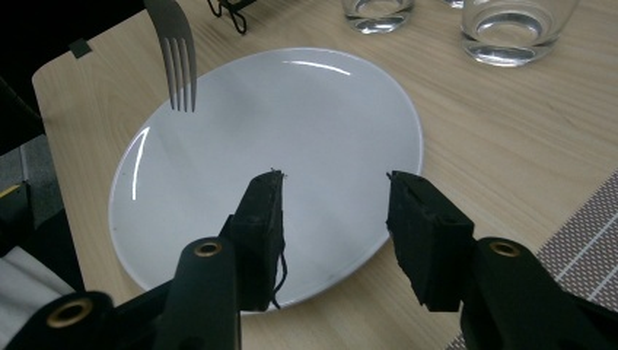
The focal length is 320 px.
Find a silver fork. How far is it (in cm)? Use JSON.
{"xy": [166, 13], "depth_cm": 16.4}
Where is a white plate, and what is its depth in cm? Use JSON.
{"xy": [305, 113], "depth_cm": 23.5}
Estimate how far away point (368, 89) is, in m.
0.220
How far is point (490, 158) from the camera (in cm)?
18.9
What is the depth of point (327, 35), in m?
0.297
